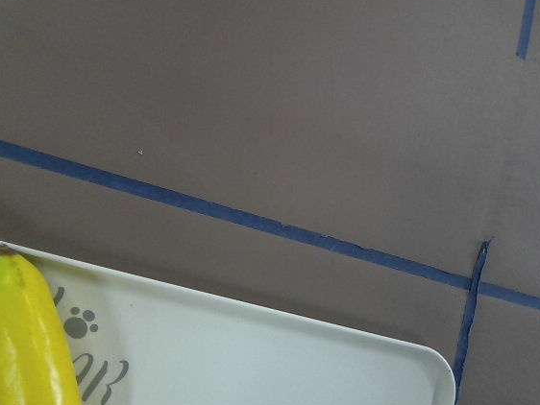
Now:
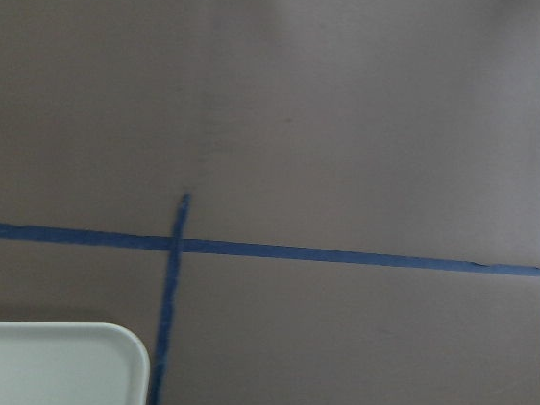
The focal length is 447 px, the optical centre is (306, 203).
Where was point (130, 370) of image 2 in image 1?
[435, 394]
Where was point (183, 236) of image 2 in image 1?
[480, 279]
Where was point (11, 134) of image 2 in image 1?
[365, 173]
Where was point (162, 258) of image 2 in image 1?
[463, 296]
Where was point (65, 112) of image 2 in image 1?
[405, 158]
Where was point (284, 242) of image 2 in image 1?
out of view
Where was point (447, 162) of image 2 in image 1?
out of view
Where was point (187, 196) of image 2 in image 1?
[487, 243]
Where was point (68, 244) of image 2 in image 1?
[397, 272]
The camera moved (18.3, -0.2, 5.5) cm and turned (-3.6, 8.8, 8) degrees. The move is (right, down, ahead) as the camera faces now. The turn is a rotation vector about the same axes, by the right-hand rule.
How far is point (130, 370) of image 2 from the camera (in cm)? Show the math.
In image 1: (435, 394)
Lens distortion: small
Without the rotation = (435, 394) rotated by (3.6, -8.8, -8) degrees = (383, 342)
Disparity in x = 383 - 130 = 253 px
Pixels from centre = 383 - 306 = 77 px
Depth = (focal length * move right - pixels from centre * move ahead) / disparity = (447 * 18.3 - 77 * 5.5) / 253 = (8180.1 - 423.5) / 253 = 7756.6 / 253 = 30.7 cm
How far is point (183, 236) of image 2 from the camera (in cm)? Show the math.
In image 1: (480, 279)
Lens distortion: small
Without the rotation = (480, 279) rotated by (3.6, -8.8, -8) degrees = (410, 229)
Disparity in x = 410 - 183 = 227 px
Pixels from centre = 410 - 306 = 104 px
Depth = (focal length * move right - pixels from centre * move ahead) / disparity = (447 * 18.3 - 104 * 5.5) / 227 = (8180.1 - 572) / 227 = 7608.1 / 227 = 33.5 cm
